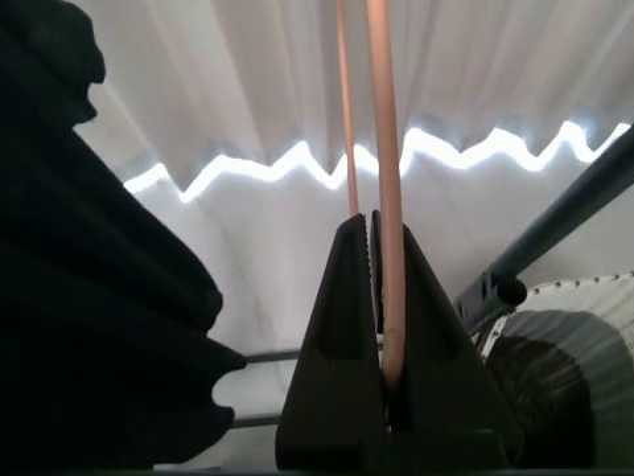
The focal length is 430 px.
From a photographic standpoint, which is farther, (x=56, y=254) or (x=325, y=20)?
(x=325, y=20)

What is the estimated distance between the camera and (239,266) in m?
1.16

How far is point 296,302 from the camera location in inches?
44.21

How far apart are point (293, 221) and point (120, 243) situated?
796 mm

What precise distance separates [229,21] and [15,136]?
0.56 metres

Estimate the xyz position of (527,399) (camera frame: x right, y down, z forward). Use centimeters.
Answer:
(47.7, 36.6, 93.1)

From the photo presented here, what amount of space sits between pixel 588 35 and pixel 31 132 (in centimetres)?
98.3

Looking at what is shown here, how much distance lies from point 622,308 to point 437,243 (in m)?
0.51

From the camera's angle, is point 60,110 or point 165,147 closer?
point 60,110

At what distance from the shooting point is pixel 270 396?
102.6 centimetres

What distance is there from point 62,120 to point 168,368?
10.55 inches

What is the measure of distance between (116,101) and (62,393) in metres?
0.76

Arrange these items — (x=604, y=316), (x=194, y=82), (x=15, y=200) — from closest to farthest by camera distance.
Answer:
(x=15, y=200)
(x=604, y=316)
(x=194, y=82)

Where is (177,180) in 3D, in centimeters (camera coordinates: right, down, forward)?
(-38.7, -16.1, 120.0)

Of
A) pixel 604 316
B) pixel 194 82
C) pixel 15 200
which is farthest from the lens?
pixel 194 82

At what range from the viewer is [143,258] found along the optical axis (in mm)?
451

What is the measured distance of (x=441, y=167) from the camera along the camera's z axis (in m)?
1.26

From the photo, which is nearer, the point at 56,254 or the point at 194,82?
the point at 56,254

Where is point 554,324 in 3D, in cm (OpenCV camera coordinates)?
(48.8, 17.8, 84.7)

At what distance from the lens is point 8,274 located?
323mm

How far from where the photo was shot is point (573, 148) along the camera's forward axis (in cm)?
120.5

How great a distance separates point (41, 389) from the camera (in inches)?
13.33

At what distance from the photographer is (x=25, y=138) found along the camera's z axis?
0.35 m
